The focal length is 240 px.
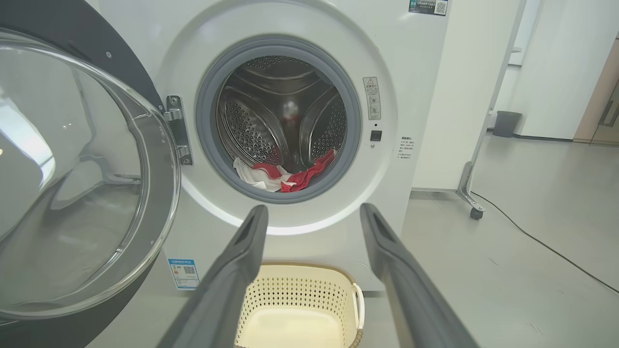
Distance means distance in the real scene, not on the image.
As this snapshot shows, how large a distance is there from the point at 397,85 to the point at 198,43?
0.359 m

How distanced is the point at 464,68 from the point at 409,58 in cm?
76.7

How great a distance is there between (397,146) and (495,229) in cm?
91.5

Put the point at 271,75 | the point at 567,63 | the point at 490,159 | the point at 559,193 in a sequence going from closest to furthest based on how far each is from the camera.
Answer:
1. the point at 271,75
2. the point at 559,193
3. the point at 490,159
4. the point at 567,63

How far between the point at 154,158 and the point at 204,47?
21.6cm

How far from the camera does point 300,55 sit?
412mm

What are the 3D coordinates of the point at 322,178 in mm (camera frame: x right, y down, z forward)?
(29, -20, 522)

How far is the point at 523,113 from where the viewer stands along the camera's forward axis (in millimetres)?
2664

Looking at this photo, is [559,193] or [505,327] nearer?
[505,327]

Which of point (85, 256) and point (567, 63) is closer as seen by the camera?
point (85, 256)

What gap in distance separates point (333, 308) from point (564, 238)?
3.774ft

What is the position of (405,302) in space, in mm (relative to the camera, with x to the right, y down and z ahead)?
(26, 31, 64)

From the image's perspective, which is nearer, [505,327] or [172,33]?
[172,33]

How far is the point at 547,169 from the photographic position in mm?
1895

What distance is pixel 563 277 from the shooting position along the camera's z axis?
783mm

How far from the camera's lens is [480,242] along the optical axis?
0.951m

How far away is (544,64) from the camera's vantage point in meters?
2.415

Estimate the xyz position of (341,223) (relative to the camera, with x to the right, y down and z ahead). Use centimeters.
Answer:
(7.3, 8.2, 54.9)

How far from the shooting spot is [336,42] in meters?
0.404

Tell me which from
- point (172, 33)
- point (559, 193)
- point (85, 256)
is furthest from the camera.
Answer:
point (559, 193)

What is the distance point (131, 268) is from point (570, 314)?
1082 millimetres

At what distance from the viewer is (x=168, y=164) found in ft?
1.129

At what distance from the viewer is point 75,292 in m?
0.252
